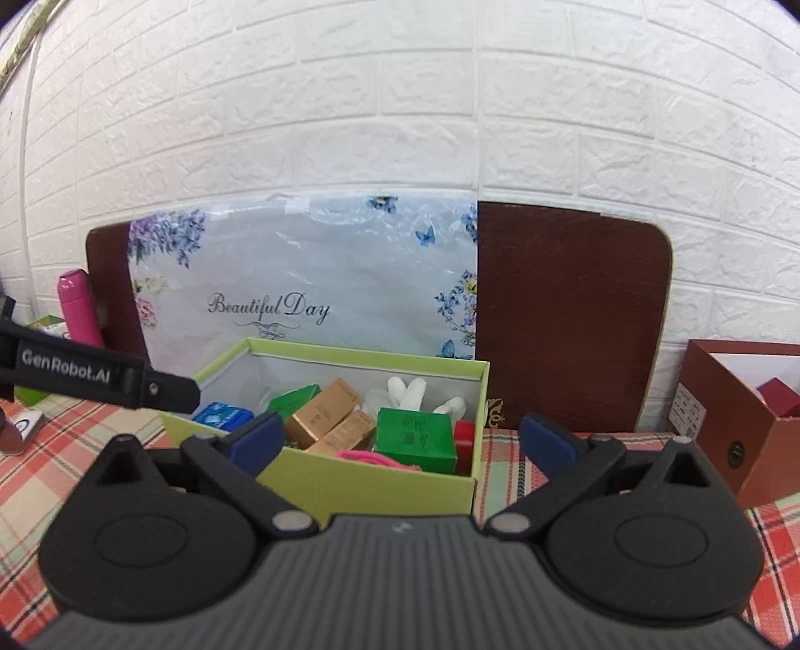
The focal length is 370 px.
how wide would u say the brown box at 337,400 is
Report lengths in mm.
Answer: I'd say 29 mm.
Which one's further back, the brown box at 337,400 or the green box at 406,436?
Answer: Probably the brown box.
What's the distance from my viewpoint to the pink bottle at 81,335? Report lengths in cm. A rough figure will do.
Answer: Estimated at 44 cm.
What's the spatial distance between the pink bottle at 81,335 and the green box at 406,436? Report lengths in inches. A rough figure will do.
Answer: My estimate is 22 in.
